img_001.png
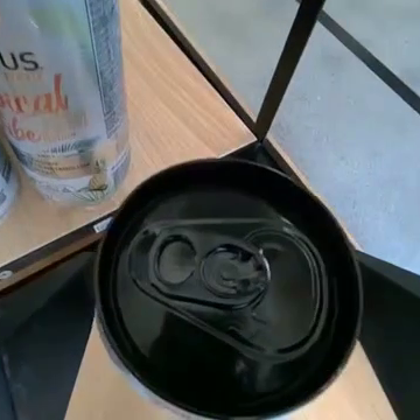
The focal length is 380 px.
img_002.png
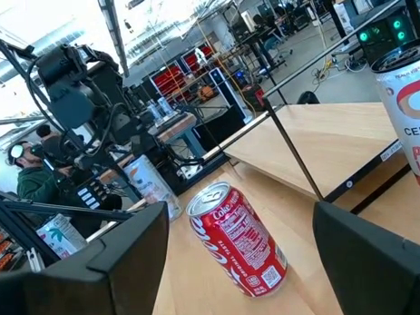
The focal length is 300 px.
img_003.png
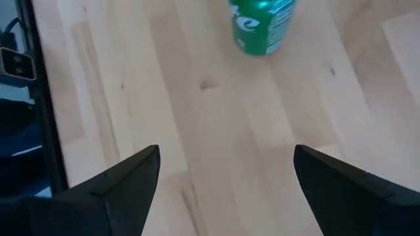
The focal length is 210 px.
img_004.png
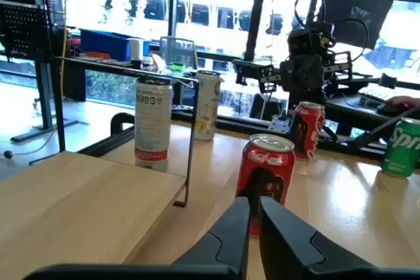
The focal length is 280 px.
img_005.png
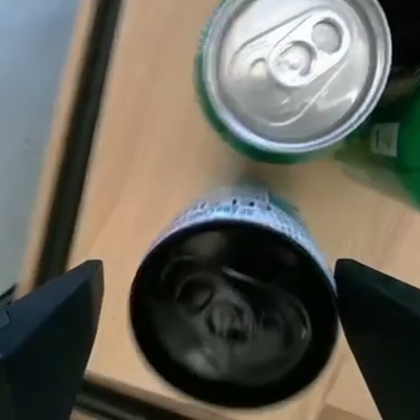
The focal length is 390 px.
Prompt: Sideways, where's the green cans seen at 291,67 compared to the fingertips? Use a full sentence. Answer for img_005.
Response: With respect to the gripper tips, the lateral displacement of the green cans seen at 291,67 is 0.024 m right.

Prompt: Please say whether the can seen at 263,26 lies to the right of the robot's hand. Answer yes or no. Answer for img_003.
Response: yes

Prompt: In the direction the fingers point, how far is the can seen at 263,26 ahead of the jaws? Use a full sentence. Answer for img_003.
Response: Moving straight along its axis, the tool tip reaches the level of the can seen at 263,26 after 0.120 m.

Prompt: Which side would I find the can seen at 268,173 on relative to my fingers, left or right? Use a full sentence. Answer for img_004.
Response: Relative to my fingers, the can seen at 268,173 is on my right.

